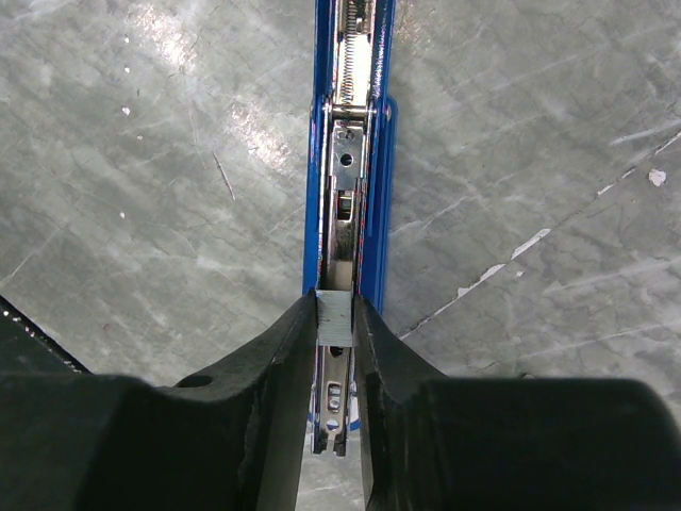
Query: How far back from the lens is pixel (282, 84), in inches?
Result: 6.3 inches
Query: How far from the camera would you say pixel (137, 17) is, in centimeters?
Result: 15.6 centimeters
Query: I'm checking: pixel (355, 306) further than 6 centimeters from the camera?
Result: yep
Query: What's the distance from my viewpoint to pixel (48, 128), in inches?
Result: 6.8 inches
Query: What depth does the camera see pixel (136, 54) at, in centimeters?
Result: 16.1 centimeters
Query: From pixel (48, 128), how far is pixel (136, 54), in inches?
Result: 2.0 inches
